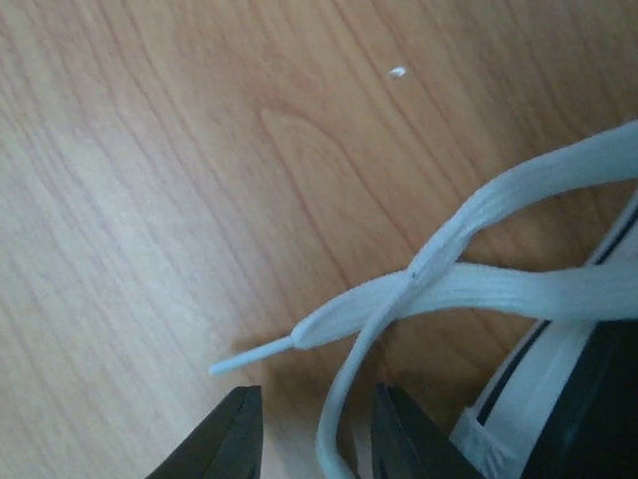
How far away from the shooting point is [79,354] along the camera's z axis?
10.3 cm

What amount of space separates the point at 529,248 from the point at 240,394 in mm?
67

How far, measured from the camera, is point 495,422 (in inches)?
3.35

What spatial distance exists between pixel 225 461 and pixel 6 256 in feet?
0.256

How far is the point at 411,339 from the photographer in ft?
0.325

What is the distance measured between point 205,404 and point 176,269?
0.033 meters

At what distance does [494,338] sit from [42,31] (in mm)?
120

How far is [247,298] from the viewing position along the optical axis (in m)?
0.100

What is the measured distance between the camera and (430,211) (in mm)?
97

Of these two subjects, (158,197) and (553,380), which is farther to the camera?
(158,197)

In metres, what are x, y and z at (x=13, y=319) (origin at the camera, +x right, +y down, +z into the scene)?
(-0.073, 0.019, 0.103)

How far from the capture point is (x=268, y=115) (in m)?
0.096

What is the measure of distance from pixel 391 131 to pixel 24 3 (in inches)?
3.32

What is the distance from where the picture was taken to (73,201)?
10.0 cm

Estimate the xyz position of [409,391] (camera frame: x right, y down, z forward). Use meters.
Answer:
(0.021, 0.035, 0.100)

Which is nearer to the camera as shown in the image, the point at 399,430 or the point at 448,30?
the point at 399,430

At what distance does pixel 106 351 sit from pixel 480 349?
0.086 meters

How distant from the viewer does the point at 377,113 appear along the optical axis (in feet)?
0.312

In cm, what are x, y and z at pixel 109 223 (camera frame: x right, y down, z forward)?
(-4.7, -0.4, 10.0)

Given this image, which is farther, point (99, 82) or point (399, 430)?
point (99, 82)

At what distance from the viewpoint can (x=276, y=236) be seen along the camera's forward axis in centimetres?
9.9
